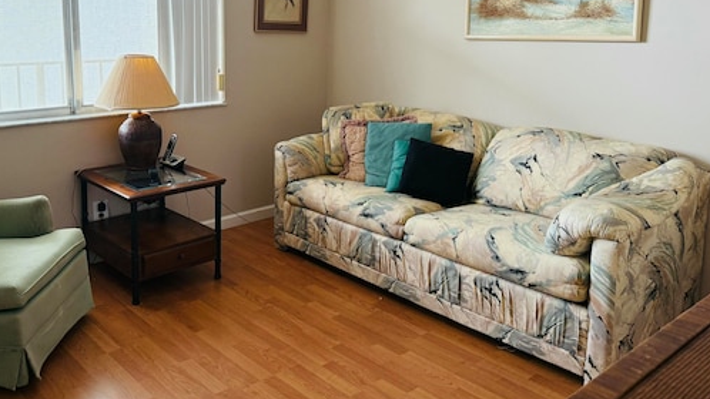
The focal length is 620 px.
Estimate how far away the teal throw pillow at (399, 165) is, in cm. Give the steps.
Edge pixels: (403, 139), (391, 192)
True size ≈ 31.9 cm
Size in pixels = √((403 − 391)² + (192 − 139)²) = 54 px
Distance from the camera = focal length × true size / size in pixels = 620 × 31.9 / 54 = 366.3 cm
